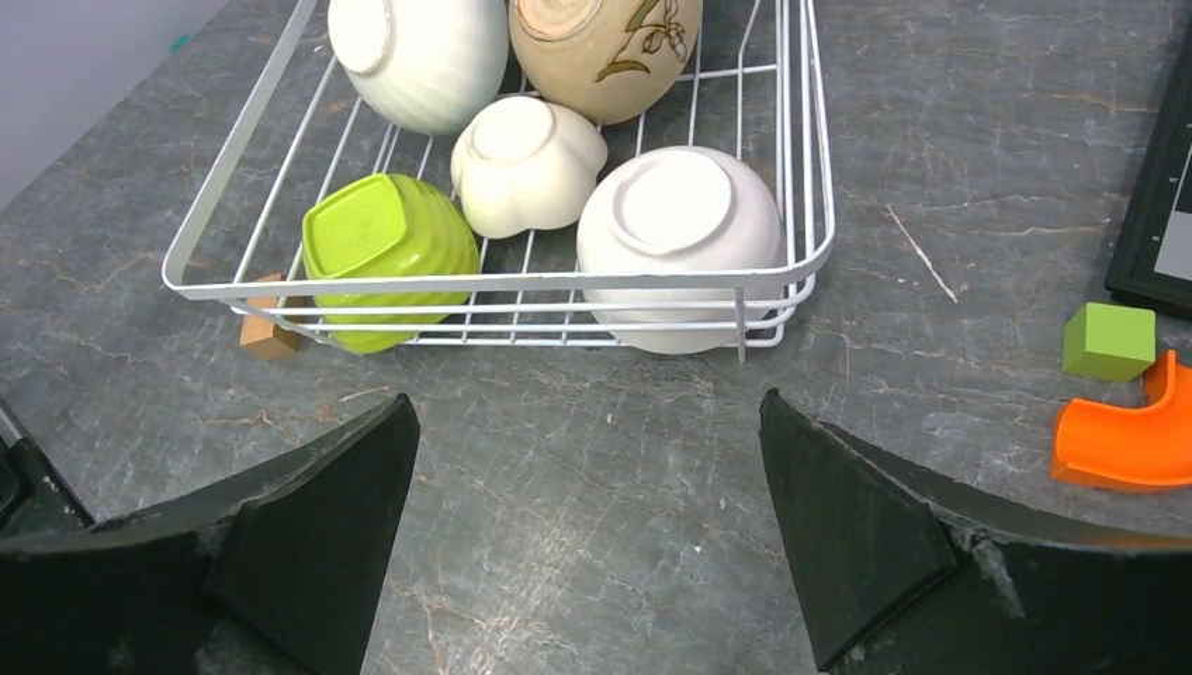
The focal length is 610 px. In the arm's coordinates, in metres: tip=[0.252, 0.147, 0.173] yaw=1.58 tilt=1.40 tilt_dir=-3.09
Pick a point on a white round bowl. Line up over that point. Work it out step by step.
White round bowl: at (681, 211)
Spot straight below the gripper: (670, 537)
Offset right in the picture ≈ 0.022 m
Offset up in the picture ≈ 0.129 m
Picture right, in the arm's axes = (cos(yaw), sin(yaw)) = (cos(1.58), sin(1.58)) = (-0.009, 1.000)
Picture up, in the arm's axes = (-sin(yaw), cos(yaw)) = (-1.000, -0.009)
Move = offset right × picture right + offset up × picture up = 0.022 × (-0.009, 1.000) + 0.129 × (-1.000, -0.009) = (-0.129, 0.021) m
New position = tip + move = (0.252, 0.147) + (-0.129, 0.021) = (0.123, 0.168) m
Distance to move = √((-0.129)² + 0.021²) = 0.131 m
Lined up before moving (within 0.02 m)? 0.131 ≥ 0.02, so no
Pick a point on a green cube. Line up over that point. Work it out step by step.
Green cube: at (1106, 331)
Spot straight below the gripper: (670, 537)
Offset right in the picture ≈ 0.196 m
Offset up in the picture ≈ 0.070 m
Picture right, in the arm's axes = (cos(yaw), sin(yaw)) = (cos(1.58), sin(1.58)) = (-0.009, 1.000)
Picture up, in the arm's axes = (-sin(yaw), cos(yaw)) = (-1.000, -0.009)
Move = offset right × picture right + offset up × picture up = 0.196 × (-0.009, 1.000) + 0.070 × (-1.000, -0.009) = (-0.072, 0.195) m
New position = tip + move = (0.252, 0.147) + (-0.072, 0.195) = (0.180, 0.342) m
Distance to move = √((-0.072)² + 0.195²) = 0.208 m
Lined up before moving (within 0.02 m)? 0.208 ≥ 0.02, so no
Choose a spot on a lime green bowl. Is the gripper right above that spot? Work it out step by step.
Lime green bowl: at (387, 228)
Spot straight below the gripper: (670, 537)
Offset right in the picture ≈ -0.134 m
Offset up in the picture ≈ 0.153 m
Picture right, in the arm's axes = (cos(yaw), sin(yaw)) = (cos(1.58), sin(1.58)) = (-0.009, 1.000)
Picture up, in the arm's axes = (-sin(yaw), cos(yaw)) = (-1.000, -0.009)
Move = offset right × picture right + offset up × picture up = -0.134 × (-0.009, 1.000) + 0.153 × (-1.000, -0.009) = (-0.152, -0.135) m
New position = tip + move = (0.252, 0.147) + (-0.152, -0.135) = (0.100, 0.012) m
Distance to move = √((-0.152)² + (-0.135)²) = 0.203 m
Lined up (within 0.02 m)? 0.203 ≥ 0.02, so no
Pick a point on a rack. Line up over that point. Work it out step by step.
Rack: at (519, 259)
Spot straight below the gripper: (670, 537)
Offset right in the picture ≈ -0.083 m
Offset up in the picture ≈ 0.172 m
Picture right, in the arm's axes = (cos(yaw), sin(yaw)) = (cos(1.58), sin(1.58)) = (-0.009, 1.000)
Picture up, in the arm's axes = (-sin(yaw), cos(yaw)) = (-1.000, -0.009)
Move = offset right × picture right + offset up × picture up = -0.083 × (-0.009, 1.000) + 0.172 × (-1.000, -0.009) = (-0.171, -0.085) m
New position = tip + move = (0.252, 0.147) + (-0.171, -0.085) = (0.081, 0.062) m
Distance to move = √((-0.171)² + (-0.085)²) = 0.191 m
Lined up before moving (within 0.02 m)? 0.191 ≥ 0.02, so no
